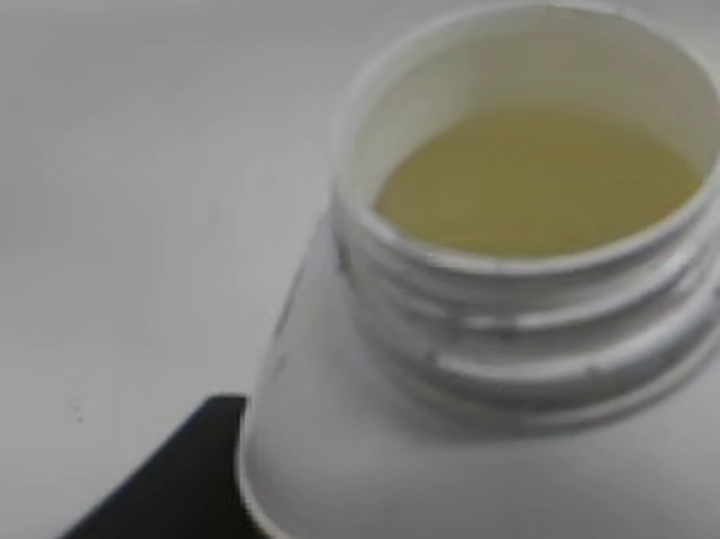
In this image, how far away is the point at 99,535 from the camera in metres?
0.099

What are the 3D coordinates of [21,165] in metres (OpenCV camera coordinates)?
(-0.085, -0.027, 0.301)

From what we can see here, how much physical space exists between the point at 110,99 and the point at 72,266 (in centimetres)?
6.9

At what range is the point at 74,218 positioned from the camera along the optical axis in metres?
0.284

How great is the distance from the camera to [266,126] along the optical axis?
305 millimetres

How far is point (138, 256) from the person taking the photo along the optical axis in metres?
0.271

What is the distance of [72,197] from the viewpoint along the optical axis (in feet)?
0.952

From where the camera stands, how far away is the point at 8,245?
0.278 m

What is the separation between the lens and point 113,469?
22.8 centimetres

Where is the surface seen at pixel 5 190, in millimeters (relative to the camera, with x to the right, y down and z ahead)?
(-87, -20, 293)

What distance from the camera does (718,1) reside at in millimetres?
333

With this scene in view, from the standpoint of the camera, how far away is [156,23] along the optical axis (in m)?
0.349

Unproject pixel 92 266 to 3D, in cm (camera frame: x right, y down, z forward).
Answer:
(-6.1, -0.1, 27.0)
